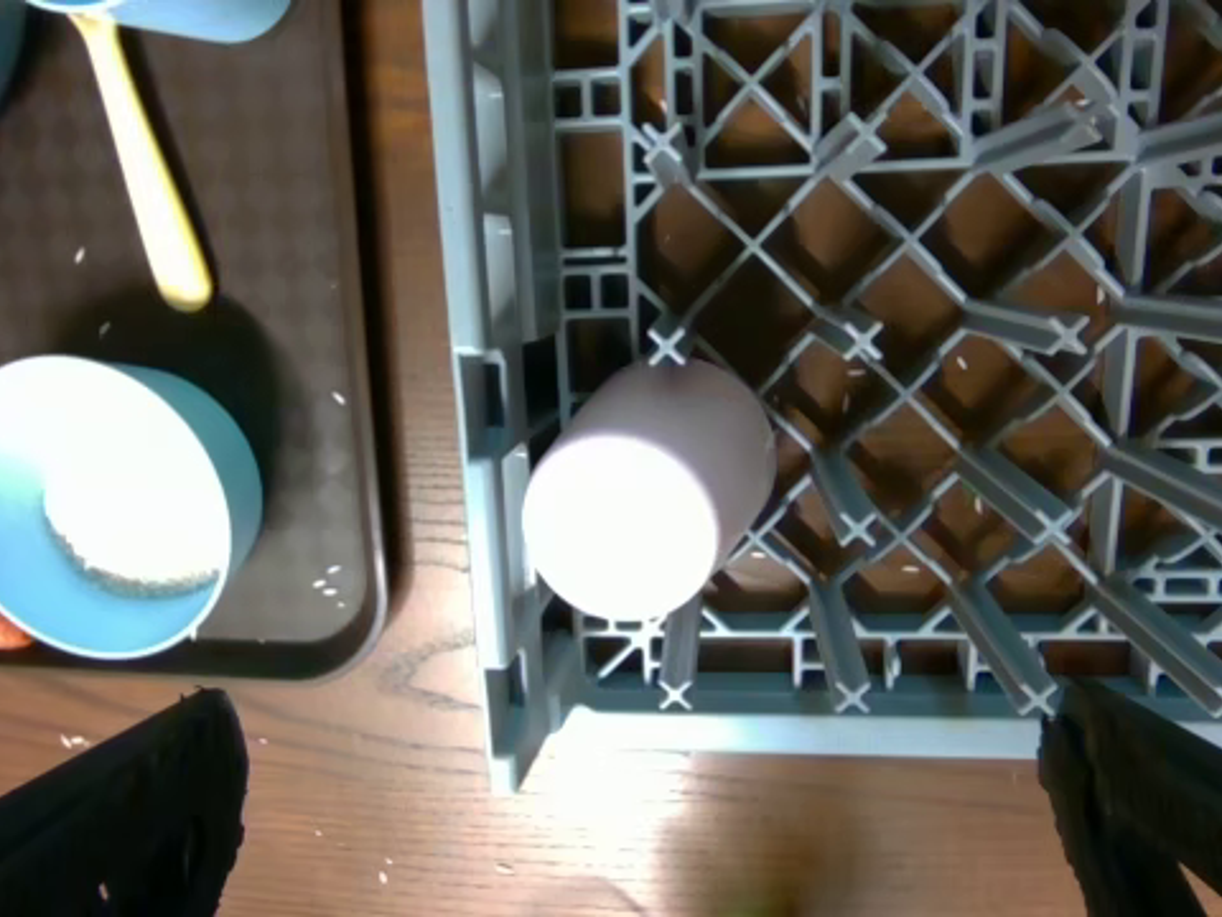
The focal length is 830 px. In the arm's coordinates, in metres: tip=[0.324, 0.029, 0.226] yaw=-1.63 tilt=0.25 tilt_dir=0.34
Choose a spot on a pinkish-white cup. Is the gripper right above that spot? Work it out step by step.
Pinkish-white cup: pixel (637, 497)
Spot straight below the gripper: (678, 486)
Offset right in the picture ≈ -0.011 m
Offset up in the picture ≈ -0.004 m
Picture right, in the arm's axes = (cos(yaw), sin(yaw)) = (cos(-1.63), sin(-1.63)) = (-0.059, -0.998)
Picture up, in the arm's axes = (-sin(yaw), cos(yaw)) = (0.998, -0.059)
Move = offset right · picture right + offset up · picture up = -0.011 · (-0.059, -0.998) + (-0.004) · (0.998, -0.059) = (-0.003, 0.011) m
New position = tip + move = (0.324, 0.029) + (-0.003, 0.011) = (0.321, 0.040) m
Length of the move = √((-0.003)² + 0.011²) = 0.011 m
Lined up (within 0.02 m)? 0.011 < 0.02, so yes
